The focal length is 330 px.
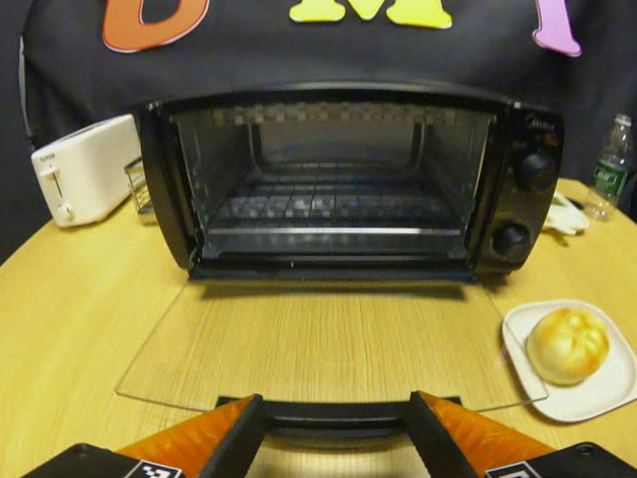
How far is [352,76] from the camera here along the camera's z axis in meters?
0.55

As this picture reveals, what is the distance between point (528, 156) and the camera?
0.664 ft

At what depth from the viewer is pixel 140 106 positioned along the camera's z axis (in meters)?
0.56

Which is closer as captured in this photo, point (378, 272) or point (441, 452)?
point (441, 452)

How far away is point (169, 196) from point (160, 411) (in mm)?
193

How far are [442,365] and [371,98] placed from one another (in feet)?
0.73

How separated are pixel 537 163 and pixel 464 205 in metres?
0.08

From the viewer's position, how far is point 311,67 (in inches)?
21.38

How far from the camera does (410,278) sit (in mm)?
274

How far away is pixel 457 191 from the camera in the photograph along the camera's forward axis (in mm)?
279

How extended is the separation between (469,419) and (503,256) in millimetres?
188

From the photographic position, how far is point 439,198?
0.33 metres

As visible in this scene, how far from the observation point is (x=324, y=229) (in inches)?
11.34

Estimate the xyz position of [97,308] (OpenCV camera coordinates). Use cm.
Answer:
(-23.8, 7.7, 28.0)

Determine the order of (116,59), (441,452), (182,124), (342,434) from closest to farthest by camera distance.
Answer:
(441,452)
(342,434)
(182,124)
(116,59)

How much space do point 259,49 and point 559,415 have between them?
73.2 centimetres

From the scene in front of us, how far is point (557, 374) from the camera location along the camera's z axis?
0.546 ft

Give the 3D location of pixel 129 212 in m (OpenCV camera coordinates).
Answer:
(-0.304, -0.053, 0.456)

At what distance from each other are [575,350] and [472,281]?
0.402 feet

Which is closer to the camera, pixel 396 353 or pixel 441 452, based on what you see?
pixel 441 452

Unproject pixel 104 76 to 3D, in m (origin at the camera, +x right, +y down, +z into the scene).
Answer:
(-0.485, -0.424, 0.517)

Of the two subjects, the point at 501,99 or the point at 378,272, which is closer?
the point at 501,99

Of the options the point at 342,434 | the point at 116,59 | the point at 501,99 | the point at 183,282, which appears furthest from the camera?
the point at 116,59
